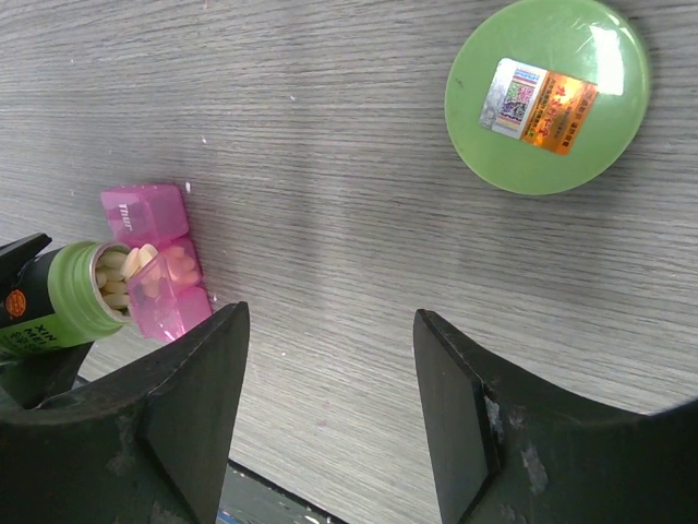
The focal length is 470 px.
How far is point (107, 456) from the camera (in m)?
0.061
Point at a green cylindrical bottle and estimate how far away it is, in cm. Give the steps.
Position in the image: (43, 316)
Endpoints: (20, 272), (43, 352)
Span in pixels = √((43 − 20)² + (352 − 272)²) = 83 px
True span ≈ 4.1 cm
Depth = focal length × true span / span in pixels = 470 × 4.1 / 83 = 23.2 cm
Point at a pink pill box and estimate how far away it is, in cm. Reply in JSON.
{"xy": [145, 210], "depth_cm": 22.4}
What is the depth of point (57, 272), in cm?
21.4
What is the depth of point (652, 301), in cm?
13.9
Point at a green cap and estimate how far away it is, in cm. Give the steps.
Position in the image: (550, 75)
Endpoints: (445, 97), (648, 97)
Span in pixels = 648 − 445 = 203 px
True span ≈ 4.8 cm
Depth = focal length × true span / span in pixels = 470 × 4.8 / 203 = 11.1 cm
